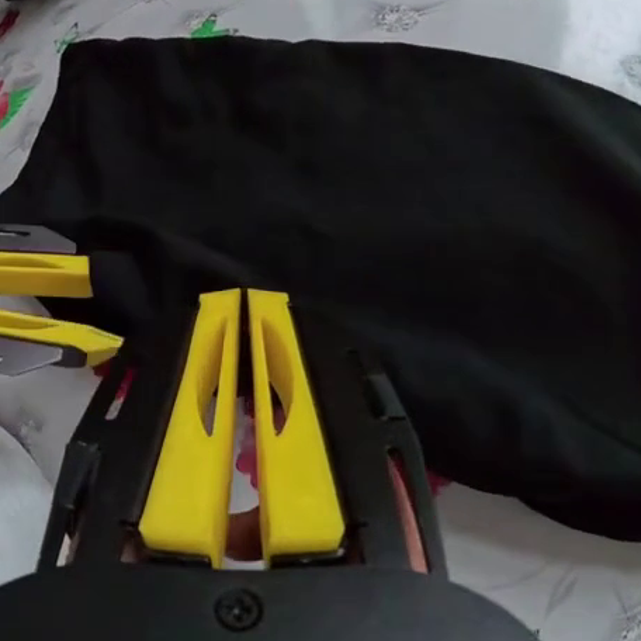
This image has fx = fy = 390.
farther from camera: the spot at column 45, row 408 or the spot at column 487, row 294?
The spot at column 45, row 408.
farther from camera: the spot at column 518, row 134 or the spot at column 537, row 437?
The spot at column 518, row 134.
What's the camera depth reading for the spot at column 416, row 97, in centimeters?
23.6 centimeters.
